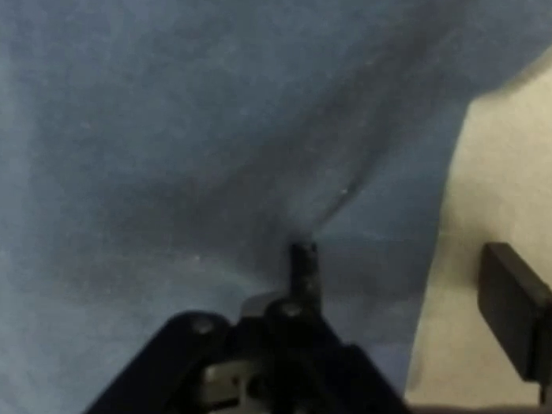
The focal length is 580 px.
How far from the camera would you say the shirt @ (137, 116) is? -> roughly 142 mm
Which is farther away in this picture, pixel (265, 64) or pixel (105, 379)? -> pixel (105, 379)
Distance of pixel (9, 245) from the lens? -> roughly 168 mm
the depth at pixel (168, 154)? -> roughly 145 mm
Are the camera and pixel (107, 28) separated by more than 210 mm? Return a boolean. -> false
